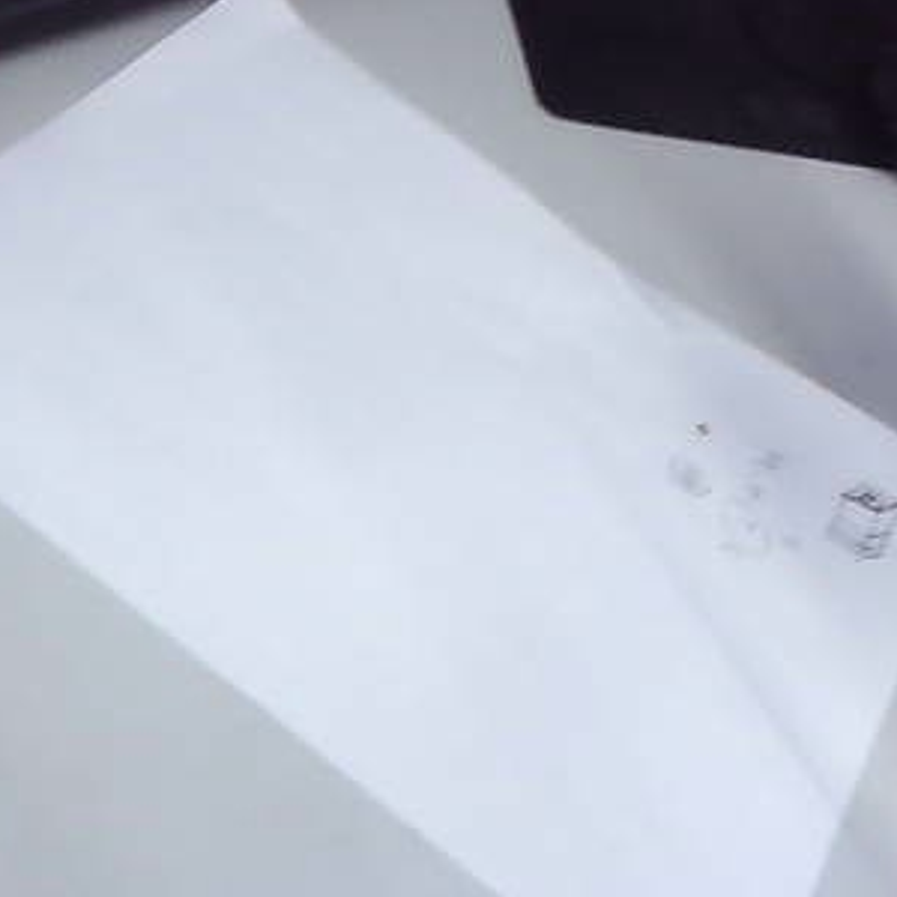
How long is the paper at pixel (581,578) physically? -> My estimate is 292 millimetres.
